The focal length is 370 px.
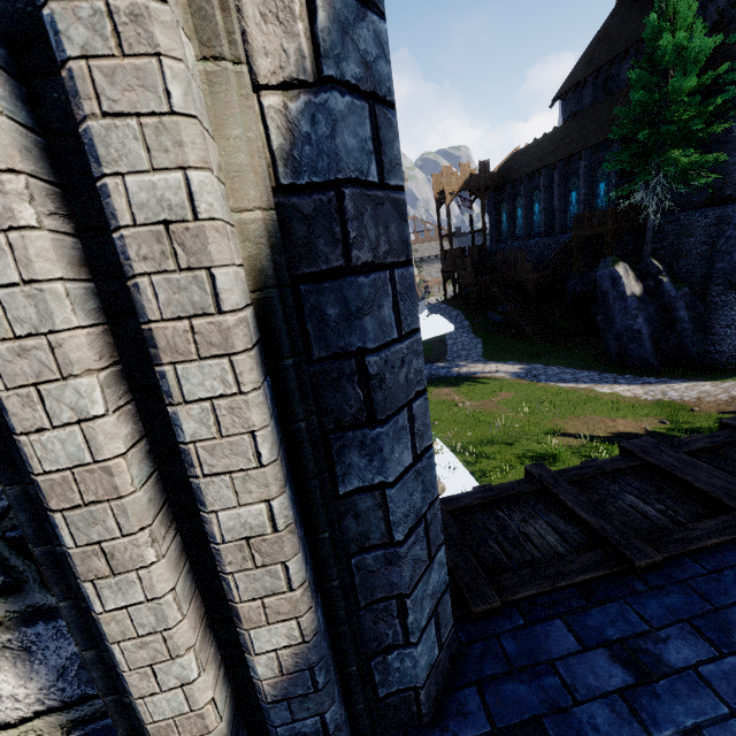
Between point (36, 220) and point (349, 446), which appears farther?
point (349, 446)

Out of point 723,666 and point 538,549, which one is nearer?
point 723,666

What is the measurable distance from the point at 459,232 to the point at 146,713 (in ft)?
260

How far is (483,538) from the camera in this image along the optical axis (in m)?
2.58

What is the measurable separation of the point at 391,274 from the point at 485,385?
72.7ft

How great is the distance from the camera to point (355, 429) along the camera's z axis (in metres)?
1.23

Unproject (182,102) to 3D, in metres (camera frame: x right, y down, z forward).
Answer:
(-0.36, -0.51, 0.71)

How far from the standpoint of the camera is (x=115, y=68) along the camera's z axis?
67 cm

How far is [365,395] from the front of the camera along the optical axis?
120 centimetres

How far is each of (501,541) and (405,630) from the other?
4.36 ft

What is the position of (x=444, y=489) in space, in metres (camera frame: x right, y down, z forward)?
(2.63, 4.17, 12.66)

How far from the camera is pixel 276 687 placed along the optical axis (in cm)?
108

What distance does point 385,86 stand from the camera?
45.5 inches

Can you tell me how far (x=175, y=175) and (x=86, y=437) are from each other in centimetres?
62

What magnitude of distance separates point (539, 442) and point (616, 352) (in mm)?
11944

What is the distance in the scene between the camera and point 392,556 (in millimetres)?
1369

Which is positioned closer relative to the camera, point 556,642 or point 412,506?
point 412,506

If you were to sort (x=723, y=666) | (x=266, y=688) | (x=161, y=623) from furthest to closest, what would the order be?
(x=723, y=666) → (x=266, y=688) → (x=161, y=623)

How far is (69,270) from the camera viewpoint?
810 millimetres

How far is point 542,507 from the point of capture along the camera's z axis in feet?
9.15

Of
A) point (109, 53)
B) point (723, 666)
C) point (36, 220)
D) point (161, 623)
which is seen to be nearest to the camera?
point (109, 53)

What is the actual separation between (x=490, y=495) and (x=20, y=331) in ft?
9.84

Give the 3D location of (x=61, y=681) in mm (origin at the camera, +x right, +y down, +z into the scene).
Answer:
(-1408, 1440, 1690)
